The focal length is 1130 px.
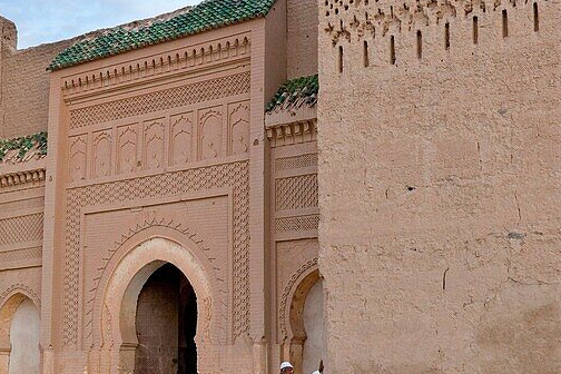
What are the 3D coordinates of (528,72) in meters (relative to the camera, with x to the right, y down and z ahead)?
(1.81, -0.83, 8.24)

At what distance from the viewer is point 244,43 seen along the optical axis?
11.8 meters

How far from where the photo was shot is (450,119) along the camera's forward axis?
338 inches

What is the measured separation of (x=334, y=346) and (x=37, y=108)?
22.4 ft

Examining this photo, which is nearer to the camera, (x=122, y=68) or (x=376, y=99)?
(x=376, y=99)

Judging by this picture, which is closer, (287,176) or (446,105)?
(446,105)

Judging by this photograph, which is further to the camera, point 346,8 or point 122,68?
point 122,68

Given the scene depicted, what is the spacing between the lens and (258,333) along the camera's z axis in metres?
11.1

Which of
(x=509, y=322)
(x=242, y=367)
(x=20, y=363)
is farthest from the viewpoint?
(x=20, y=363)

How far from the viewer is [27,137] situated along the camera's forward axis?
14.1m

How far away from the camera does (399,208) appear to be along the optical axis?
344 inches

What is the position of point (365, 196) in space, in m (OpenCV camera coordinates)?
(0.67, 0.07, 8.92)

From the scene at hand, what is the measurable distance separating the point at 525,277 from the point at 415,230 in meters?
0.95

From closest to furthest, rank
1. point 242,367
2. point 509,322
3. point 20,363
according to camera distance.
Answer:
point 509,322
point 242,367
point 20,363

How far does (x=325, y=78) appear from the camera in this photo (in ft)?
30.5

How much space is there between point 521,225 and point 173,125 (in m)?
5.24

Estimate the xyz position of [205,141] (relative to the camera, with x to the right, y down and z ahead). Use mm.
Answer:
(-800, -481, 12032)

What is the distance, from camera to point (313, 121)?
10908 millimetres

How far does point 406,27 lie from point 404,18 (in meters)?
0.08

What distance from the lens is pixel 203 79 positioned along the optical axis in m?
12.2

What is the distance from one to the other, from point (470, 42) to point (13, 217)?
7127mm

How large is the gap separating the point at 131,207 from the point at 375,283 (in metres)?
4.48

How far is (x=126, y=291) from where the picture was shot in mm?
12516
